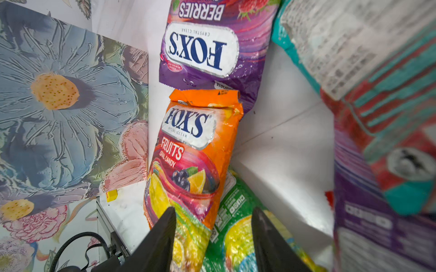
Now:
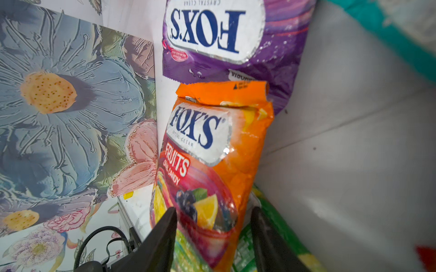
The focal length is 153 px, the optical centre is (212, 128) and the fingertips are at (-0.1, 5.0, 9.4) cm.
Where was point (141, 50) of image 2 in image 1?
[137, 59]
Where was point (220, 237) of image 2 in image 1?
[207, 197]
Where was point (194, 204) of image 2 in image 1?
[187, 178]
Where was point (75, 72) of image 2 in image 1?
[79, 75]
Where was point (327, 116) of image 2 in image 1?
[279, 115]
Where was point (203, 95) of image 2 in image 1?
[195, 99]
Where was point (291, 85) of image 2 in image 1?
[256, 94]
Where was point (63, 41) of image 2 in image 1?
[70, 47]
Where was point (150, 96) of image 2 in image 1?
[143, 99]
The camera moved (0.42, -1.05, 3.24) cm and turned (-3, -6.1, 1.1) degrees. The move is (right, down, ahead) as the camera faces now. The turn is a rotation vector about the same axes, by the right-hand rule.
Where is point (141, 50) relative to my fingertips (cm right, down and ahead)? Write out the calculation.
In image 1: (137, 59)
Lens distortion: small
Corrected for the turn = (137, 59) rotated by (3, 6.1, -1.1) degrees = (153, 54)
Shift in x = 153 - 141 = 12 px
Pixels from centre = 153 - 212 = -59 px
Depth = (focal length * move right - pixels from centre * move ahead) / shift = (153 * 0.42 - (-59) * 3.24) / 12 = (64.26 - (-191.16)) / 12 = 255.42 / 12 = 21.3 cm
Right of the camera: about -9.9 cm
Down from the camera: about -10.2 cm
From the fingertips = (right, down, depth) - fingertips = (-9.9, -10.2, 21.3) - (-0.1, 5.0, 9.4) = (-9.8, -15.2, 11.9) cm
Between the fingers? no
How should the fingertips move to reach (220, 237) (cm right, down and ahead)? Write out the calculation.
In image 1: (207, 197)
Lens distortion: small
Corrected for the turn = (207, 197) rotated by (3, 6.1, -1.1) degrees = (224, 188)
Shift in y = 188 - 237 = -49 px
Pixels from centre = 188 - 128 = 60 px
Depth = (focal length * move down - pixels from centre * move ahead) / shift = (153 * (-1.05) - 60 * 3.24) / (-49) = (-160.65 - 194.4) / (-49) = -355.05 / (-49) = 7.2 cm
Right of the camera: about 0.4 cm
Down from the camera: about 4.8 cm
From the fingertips = (right, down, depth) - fingertips = (0.4, 4.8, 7.2) - (-0.1, 5.0, 9.4) = (0.5, -0.2, -2.2) cm
Between the fingers? maybe
